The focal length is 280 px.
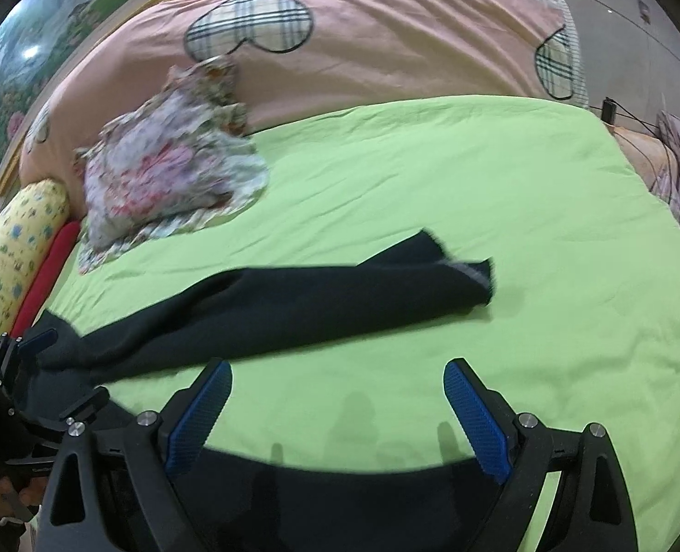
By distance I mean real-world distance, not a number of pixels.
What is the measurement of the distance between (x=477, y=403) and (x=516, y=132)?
395 mm

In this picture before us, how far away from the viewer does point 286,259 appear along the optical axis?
0.885 ft

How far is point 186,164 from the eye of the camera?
346mm

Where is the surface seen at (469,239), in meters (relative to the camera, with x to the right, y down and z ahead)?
(0.110, -0.031, 0.223)

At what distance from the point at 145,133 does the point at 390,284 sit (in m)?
0.435

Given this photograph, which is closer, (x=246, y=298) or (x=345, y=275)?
(x=345, y=275)

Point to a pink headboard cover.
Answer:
(385, 38)

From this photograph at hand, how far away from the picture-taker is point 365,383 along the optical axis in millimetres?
169

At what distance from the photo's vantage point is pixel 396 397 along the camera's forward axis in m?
0.158

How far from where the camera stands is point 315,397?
0.560 ft

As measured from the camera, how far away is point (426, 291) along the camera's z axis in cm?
17.7

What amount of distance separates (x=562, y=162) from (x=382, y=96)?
28.8 cm

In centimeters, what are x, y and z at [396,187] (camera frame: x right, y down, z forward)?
(6.1, -9.6, 29.3)

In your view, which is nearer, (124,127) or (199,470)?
(199,470)

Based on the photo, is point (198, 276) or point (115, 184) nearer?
point (198, 276)

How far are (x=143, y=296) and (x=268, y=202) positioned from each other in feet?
0.680

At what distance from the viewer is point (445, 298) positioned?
17.4 centimetres

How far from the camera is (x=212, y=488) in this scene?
12.6 centimetres
